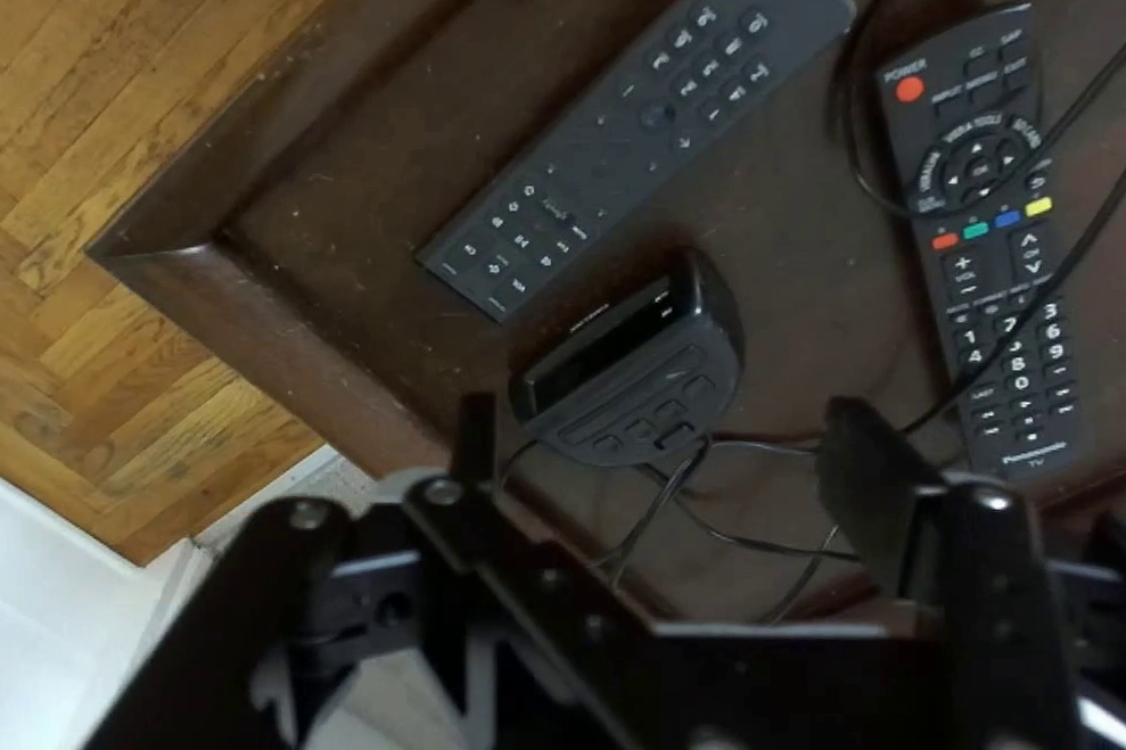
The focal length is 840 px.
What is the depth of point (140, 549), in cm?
152.3
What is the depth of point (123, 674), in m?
1.400
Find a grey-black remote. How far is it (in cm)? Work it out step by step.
Pixel: (623, 147)
Endpoints: (594, 82), (673, 173)
Size in pixels = √((673 - 594)² + (173 - 82)²) = 121 px
Real size ≈ 4.4 cm
Depth = focal length × real size / size in pixels = 840 × 4.4 / 121 = 30.5 cm
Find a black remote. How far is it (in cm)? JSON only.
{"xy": [997, 273], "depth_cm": 31.4}
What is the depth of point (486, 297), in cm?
33.9
